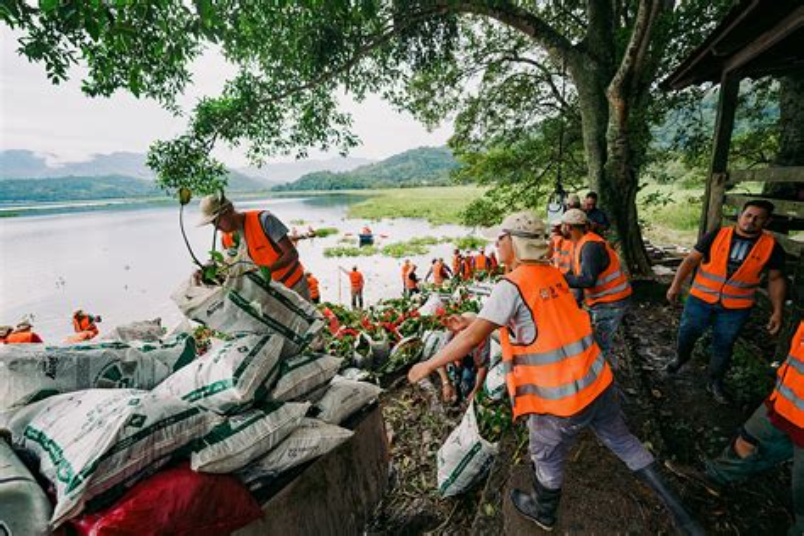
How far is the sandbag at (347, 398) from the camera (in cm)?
212.3
